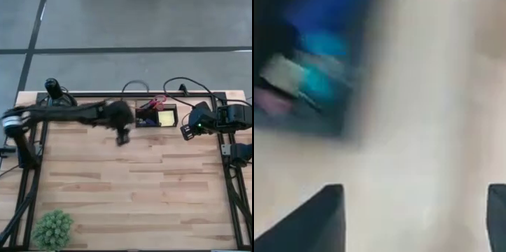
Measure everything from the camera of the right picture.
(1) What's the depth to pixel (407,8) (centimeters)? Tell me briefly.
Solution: The distance from the camera to pixel (407,8) is 25 cm.
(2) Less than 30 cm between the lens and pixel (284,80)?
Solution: Yep
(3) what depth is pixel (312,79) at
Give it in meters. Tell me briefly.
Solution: The camera sees pixel (312,79) at a depth of 0.23 m.
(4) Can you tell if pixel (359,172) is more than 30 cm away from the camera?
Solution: Nope
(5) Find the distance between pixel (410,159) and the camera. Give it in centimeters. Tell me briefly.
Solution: The estimated depth of pixel (410,159) from the camera is 23 cm.
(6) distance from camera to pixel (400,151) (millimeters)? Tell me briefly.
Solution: Measured from the camera, pixel (400,151) is 232 mm away.
